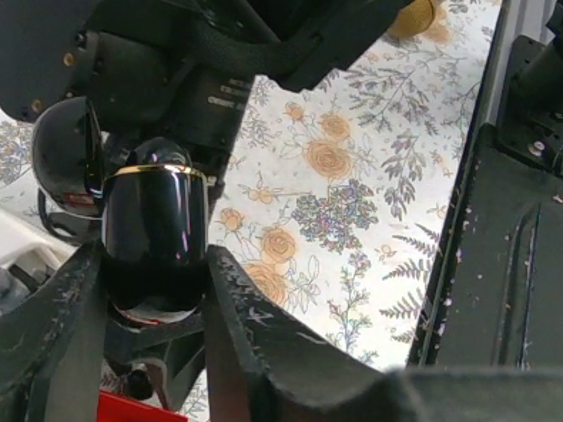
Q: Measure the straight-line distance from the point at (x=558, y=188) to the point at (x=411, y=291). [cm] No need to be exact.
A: 21
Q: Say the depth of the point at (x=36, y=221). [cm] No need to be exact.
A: 40
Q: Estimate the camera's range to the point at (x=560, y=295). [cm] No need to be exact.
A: 54
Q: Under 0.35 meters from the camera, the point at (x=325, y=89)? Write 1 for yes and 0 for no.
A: 0
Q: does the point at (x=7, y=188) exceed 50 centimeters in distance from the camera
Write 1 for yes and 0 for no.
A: 0
